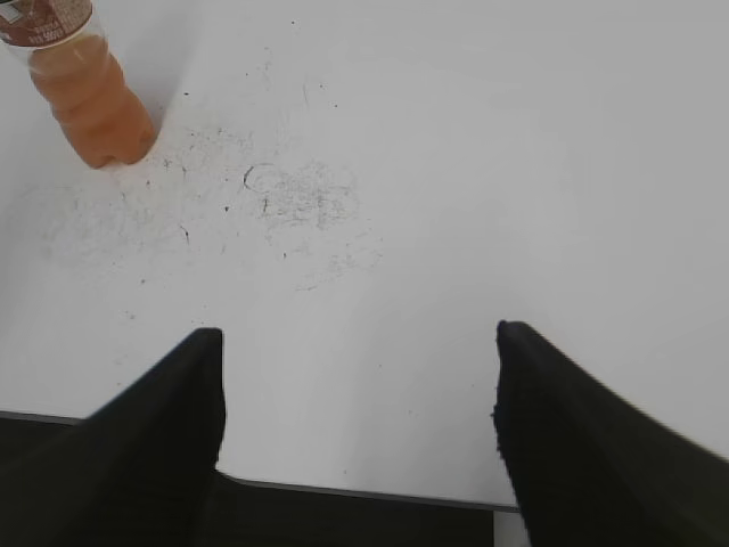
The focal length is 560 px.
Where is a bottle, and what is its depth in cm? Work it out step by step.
Location: (85, 90)
Edges: (42, 95), (114, 57)
Size in the image = sqrt((114 - 42)^2 + (95 - 57)^2) = 81 px
Real size ≈ 5.3 cm
Depth = focal length * real size / size in the image = 560 * 5.3 / 81 = 36.6 cm
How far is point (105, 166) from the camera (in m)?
0.442
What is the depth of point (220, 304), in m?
0.371
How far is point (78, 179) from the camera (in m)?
0.437
